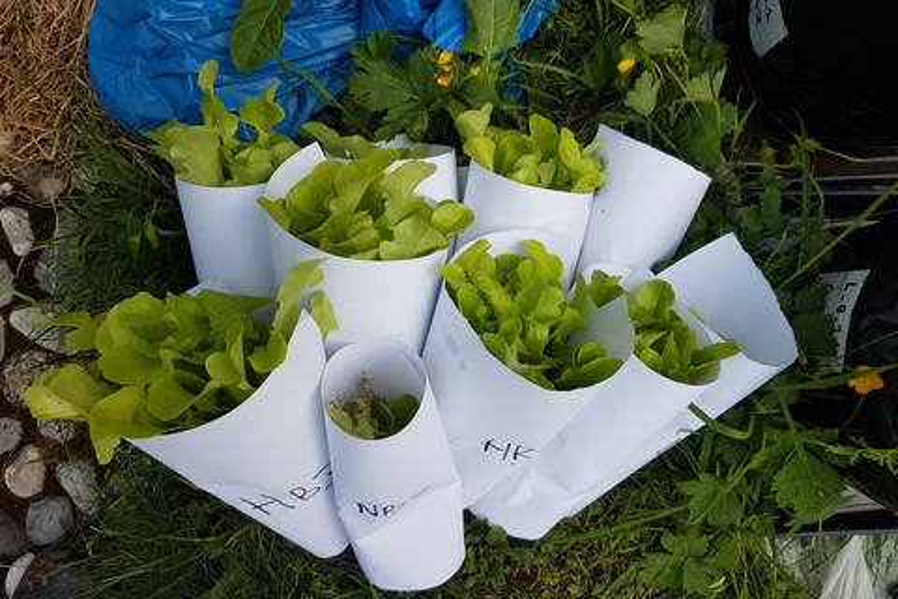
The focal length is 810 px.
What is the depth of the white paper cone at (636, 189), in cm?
84.7
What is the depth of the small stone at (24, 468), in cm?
124.2
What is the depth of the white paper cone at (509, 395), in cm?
73.9
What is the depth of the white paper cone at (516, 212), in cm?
80.1
